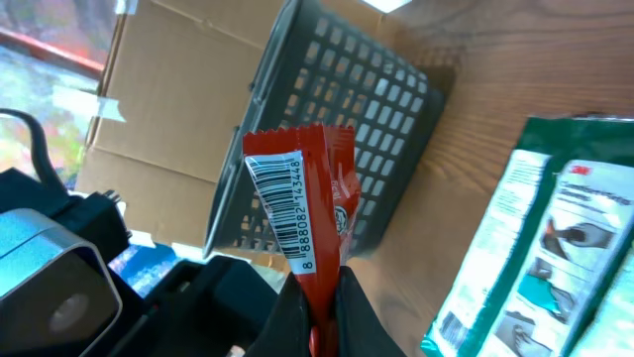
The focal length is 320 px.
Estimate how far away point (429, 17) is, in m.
0.64
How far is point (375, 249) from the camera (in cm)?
56.6
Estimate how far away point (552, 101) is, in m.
0.34
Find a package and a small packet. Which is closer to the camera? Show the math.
Package: at (547, 252), depth ≈ 28.2 cm
Small packet: at (298, 158), depth ≈ 7.5 cm
Depths: 7.5 < 28.2
Closer to the camera: small packet
